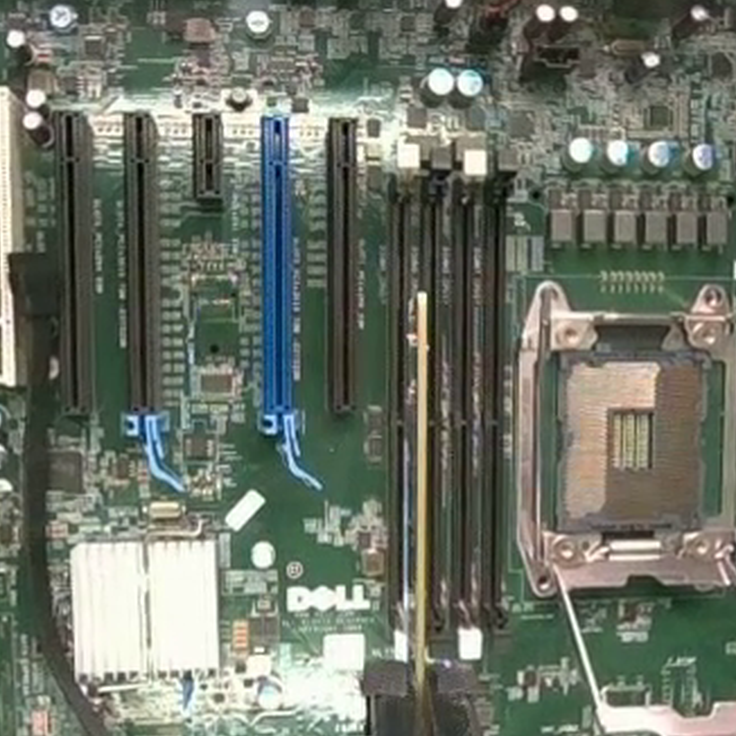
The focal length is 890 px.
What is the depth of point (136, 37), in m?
0.27
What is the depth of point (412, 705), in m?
0.14
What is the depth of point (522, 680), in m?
0.30
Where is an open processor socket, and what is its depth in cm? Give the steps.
Location: (635, 441)
Endpoints: (627, 312), (627, 583)
Span in the image = 583 - 312 = 271 px
Actual span ≈ 8.8 cm
Depth = focal length × actual span / span in the image = 890 × 8.8 / 271 = 28.9 cm
